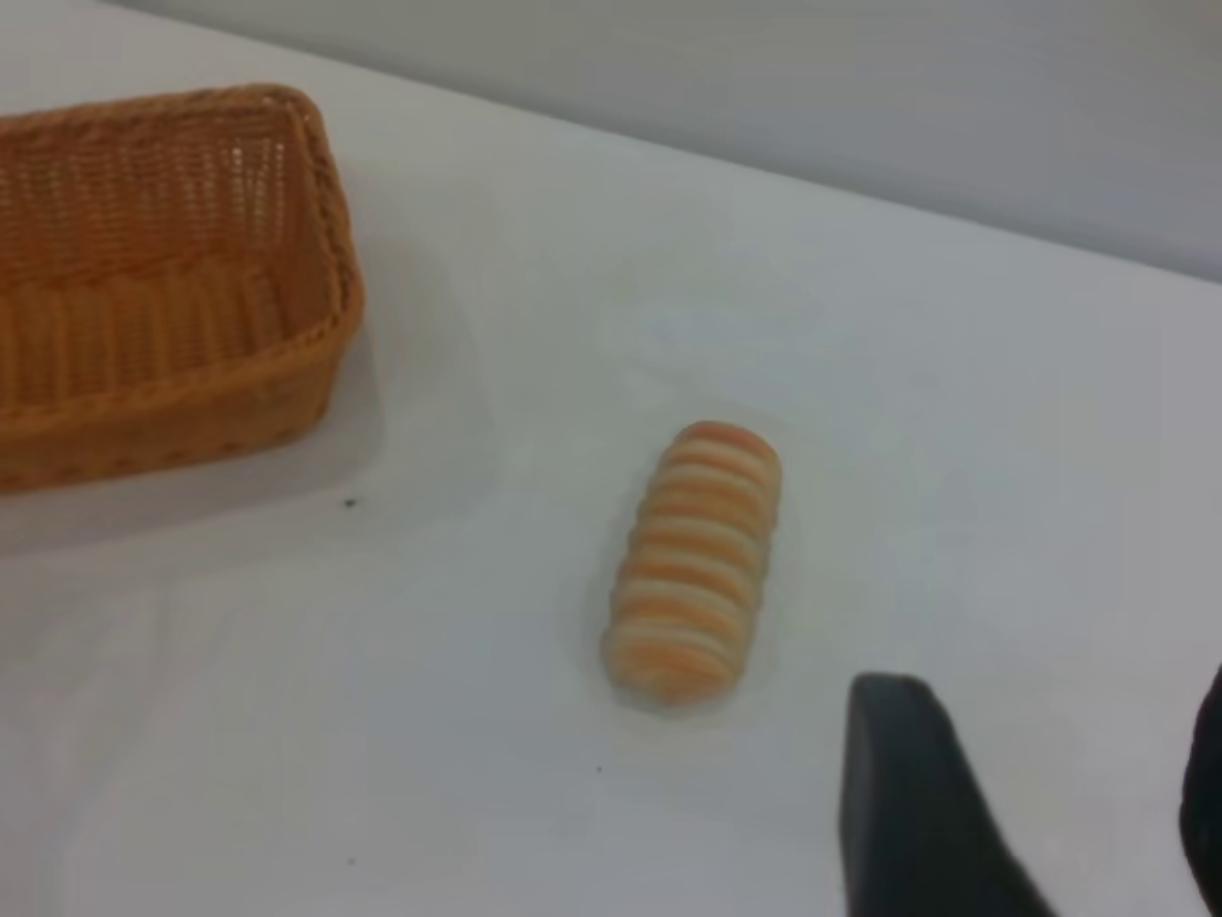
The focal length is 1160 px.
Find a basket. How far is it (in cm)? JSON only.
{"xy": [165, 268], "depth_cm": 62.5}
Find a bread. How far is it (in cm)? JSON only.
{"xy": [695, 556], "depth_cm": 50.7}
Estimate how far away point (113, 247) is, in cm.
61.7
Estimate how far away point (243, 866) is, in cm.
44.8
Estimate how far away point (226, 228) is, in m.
0.61
